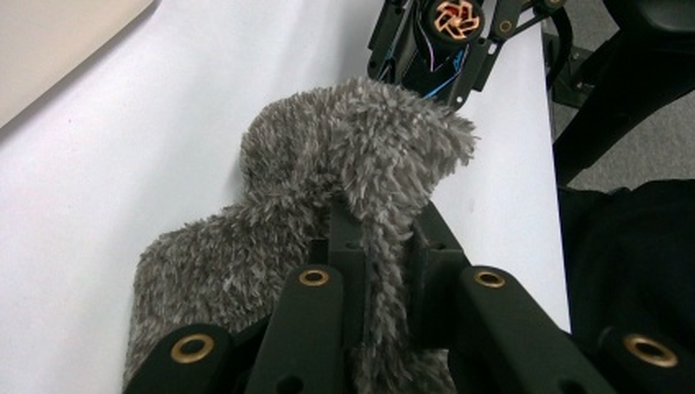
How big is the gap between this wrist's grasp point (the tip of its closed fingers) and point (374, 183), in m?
0.026

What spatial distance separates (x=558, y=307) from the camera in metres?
0.188

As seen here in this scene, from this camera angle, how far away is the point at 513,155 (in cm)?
22.3

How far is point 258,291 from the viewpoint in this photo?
108mm

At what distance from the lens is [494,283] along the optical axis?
7.3 centimetres

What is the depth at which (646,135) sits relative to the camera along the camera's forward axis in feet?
3.826

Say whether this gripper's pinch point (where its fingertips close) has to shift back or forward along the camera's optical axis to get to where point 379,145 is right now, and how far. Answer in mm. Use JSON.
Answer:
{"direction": "back", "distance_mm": 20}

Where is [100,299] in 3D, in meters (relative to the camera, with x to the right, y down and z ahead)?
(-0.109, 0.045, 0.155)

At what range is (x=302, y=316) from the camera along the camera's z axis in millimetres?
61

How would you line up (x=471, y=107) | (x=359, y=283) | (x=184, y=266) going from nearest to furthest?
(x=359, y=283)
(x=184, y=266)
(x=471, y=107)

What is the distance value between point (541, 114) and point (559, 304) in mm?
127

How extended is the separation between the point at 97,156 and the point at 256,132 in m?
0.087

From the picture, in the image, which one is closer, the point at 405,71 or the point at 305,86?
the point at 405,71

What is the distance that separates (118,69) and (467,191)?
0.700ft

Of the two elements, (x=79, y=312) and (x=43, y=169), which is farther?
(x=43, y=169)

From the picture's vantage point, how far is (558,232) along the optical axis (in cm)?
20.6

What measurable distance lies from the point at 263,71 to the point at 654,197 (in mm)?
357

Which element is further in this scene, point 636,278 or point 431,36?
point 636,278

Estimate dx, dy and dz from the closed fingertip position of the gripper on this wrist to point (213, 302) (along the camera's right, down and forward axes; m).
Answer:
(-0.054, 0.027, 0.004)

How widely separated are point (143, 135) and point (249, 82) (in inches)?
2.62

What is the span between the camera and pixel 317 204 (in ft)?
0.371

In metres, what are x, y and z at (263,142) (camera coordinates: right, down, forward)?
(-0.039, -0.026, 0.164)

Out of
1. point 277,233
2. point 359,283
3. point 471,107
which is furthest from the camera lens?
point 471,107

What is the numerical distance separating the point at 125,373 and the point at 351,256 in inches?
4.85

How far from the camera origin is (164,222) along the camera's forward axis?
17.3 cm

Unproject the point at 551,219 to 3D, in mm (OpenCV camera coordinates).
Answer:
(120, 13, 209)

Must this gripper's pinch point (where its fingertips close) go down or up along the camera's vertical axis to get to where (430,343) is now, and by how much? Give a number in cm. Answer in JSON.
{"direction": "down", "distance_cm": 2.6}
